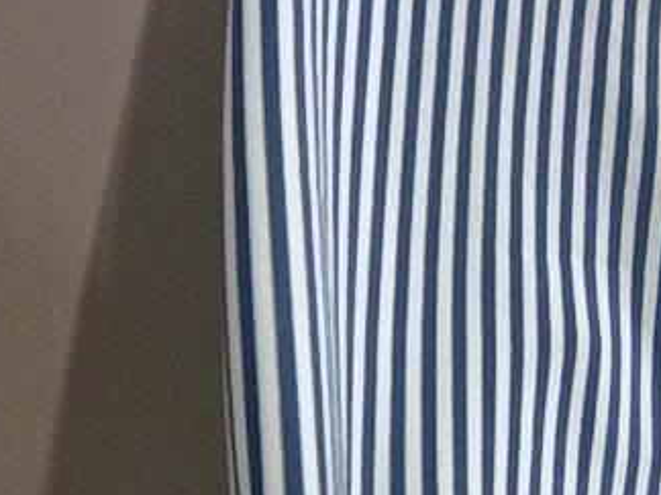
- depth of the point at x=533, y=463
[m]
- around 0.210 m
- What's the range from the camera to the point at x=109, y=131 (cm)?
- around 19.3 cm
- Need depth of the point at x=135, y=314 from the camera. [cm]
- around 19.5 cm
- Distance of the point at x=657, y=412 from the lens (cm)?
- around 22.0 cm
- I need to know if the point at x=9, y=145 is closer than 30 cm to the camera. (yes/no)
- yes
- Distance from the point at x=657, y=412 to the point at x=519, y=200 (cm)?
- around 5.9 cm
